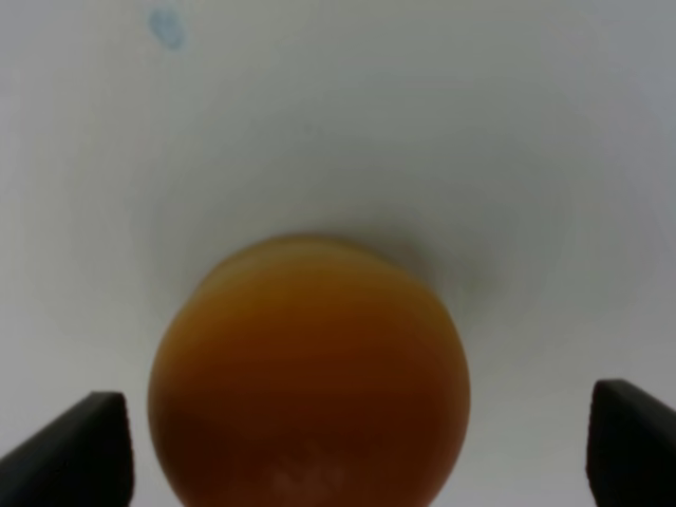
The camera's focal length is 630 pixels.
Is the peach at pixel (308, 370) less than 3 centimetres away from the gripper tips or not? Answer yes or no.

yes

